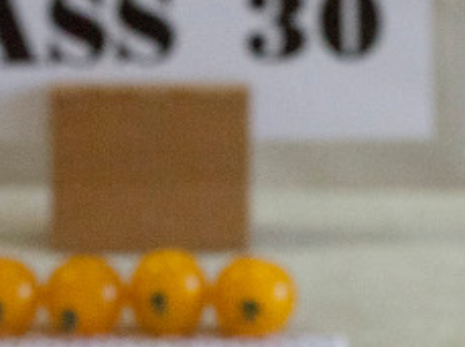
### Which of these is closer to the viewer: the yellow cherry tomato at pixel (167, 293) or the white paper card at pixel (98, 19)?
yellow cherry tomato

### Does a 10 millimeters opening suffice to grasp the yellow cherry tomato at pixel (167, 293) across its width?
no

### Could you tell me the width of the brown cardboard card at pixel (149, 167)? Answer in millimeters. Leave out the unit.
65

### How far is the white paper card at pixel (98, 19) away from the brown cardboard card at pixel (149, 167)? Answer in millimeters. Leave out the unit.
55

